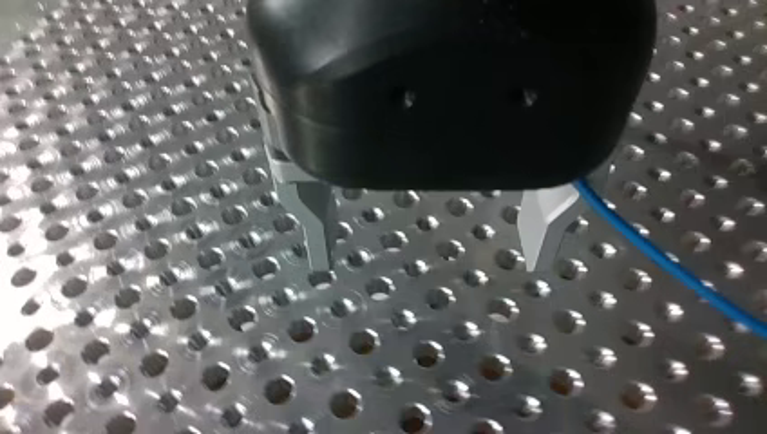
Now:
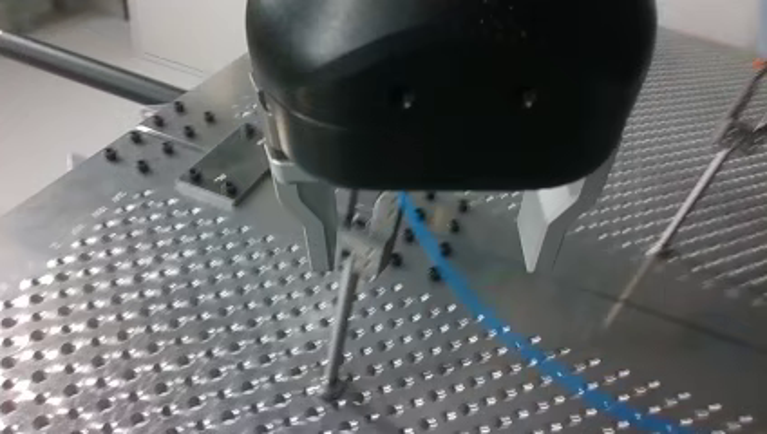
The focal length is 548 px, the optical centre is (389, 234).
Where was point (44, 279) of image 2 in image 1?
[35, 33]
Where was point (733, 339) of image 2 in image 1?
out of view
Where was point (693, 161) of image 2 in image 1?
out of view
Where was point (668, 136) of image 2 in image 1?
out of view
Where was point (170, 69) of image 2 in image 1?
out of view
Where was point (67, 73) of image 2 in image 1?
out of view
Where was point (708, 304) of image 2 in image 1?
out of view
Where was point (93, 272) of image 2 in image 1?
[88, 19]
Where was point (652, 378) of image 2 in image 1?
out of view
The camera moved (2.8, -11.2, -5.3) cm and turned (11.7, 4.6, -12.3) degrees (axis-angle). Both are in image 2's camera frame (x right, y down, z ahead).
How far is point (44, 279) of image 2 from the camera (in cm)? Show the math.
Match in image 1: (35, 33)
Lens distortion: small
With the camera's turn undone = (35, 33) rotated by (-11.7, -4.6, 12.3) degrees = (35, 72)
Shift in y = 72 - 279 = -207 px
Pixels from centre = 72 - 234 = -162 px
Depth = (focal length × move down - pixels from centre × move ahead) / shift = (548 × (-11.2) - (-162) × (-5.3)) / (-207) = (-6137.6 - 858.6) / (-207) = -6996.2 / (-207) = 33.8 cm
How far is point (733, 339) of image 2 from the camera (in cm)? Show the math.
Match in image 1: out of view, so can't triangulate
Depth by eye ≈ 40.5 cm
